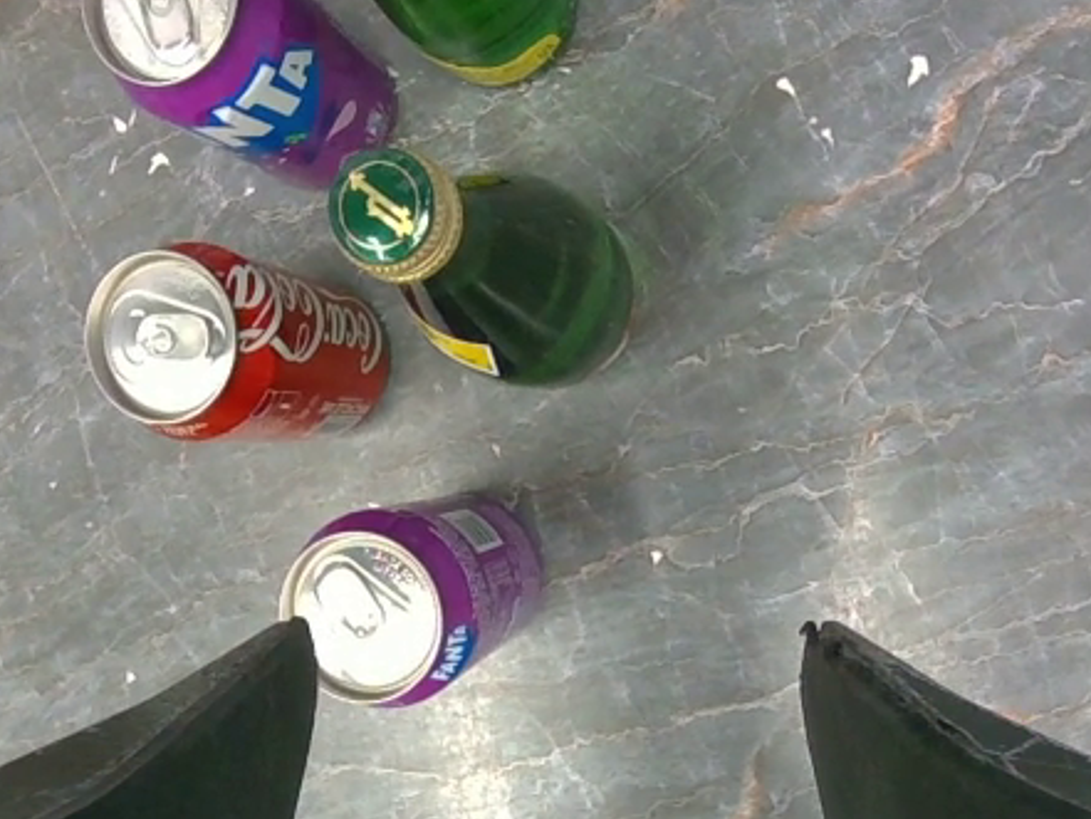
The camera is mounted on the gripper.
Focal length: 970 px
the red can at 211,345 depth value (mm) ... 299
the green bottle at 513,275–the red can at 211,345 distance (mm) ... 106
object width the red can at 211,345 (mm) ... 57
